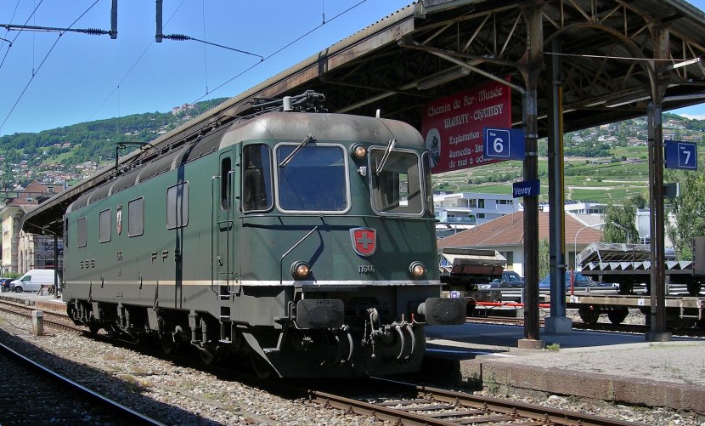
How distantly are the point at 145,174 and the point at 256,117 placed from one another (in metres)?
4.96

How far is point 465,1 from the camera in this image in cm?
1266

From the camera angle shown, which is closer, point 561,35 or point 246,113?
point 246,113

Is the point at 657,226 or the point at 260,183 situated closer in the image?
the point at 260,183

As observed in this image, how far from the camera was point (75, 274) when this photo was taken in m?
20.9

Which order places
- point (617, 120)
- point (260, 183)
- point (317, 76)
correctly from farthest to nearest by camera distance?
point (617, 120) > point (317, 76) > point (260, 183)

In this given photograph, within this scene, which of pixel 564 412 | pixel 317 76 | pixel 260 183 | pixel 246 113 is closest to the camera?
pixel 564 412

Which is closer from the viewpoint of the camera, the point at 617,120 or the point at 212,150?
the point at 212,150

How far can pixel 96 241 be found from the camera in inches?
729

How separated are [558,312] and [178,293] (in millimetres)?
7205

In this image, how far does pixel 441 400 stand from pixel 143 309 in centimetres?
761

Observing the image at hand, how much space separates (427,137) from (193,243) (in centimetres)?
794

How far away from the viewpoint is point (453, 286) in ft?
82.3

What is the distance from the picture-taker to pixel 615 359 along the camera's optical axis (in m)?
11.9

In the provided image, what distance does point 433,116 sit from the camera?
18.4 meters

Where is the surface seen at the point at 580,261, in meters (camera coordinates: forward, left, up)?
(23.48, -6.51, -1.38)

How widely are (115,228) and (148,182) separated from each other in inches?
105

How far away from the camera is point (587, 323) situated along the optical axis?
21.3 m

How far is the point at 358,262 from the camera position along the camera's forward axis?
10481 mm

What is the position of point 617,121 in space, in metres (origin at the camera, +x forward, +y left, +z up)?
(19.83, -6.42, 2.22)

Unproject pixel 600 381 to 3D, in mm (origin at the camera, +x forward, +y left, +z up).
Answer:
(9576, -2884, -1951)

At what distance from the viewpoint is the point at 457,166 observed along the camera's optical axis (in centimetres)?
1739

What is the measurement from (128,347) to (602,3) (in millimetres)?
12264
